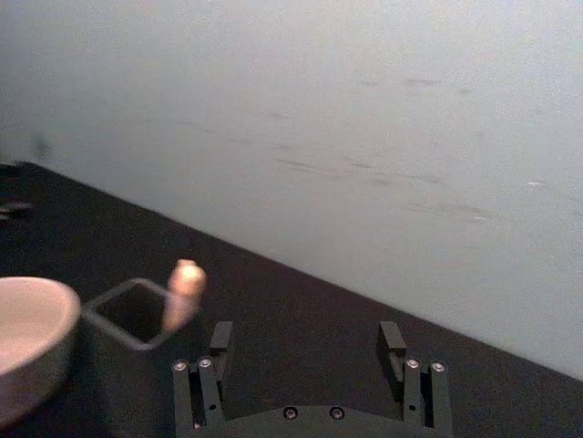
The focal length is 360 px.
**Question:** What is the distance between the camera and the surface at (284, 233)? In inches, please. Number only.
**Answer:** 21.5

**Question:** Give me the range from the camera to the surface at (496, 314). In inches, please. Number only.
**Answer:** 17.0

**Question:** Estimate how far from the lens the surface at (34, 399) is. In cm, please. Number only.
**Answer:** 29.1

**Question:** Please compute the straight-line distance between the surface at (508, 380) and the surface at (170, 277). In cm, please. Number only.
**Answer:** 42.5

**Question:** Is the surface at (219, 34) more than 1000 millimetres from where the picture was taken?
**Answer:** No

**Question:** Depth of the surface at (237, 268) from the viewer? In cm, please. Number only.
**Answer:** 52.6

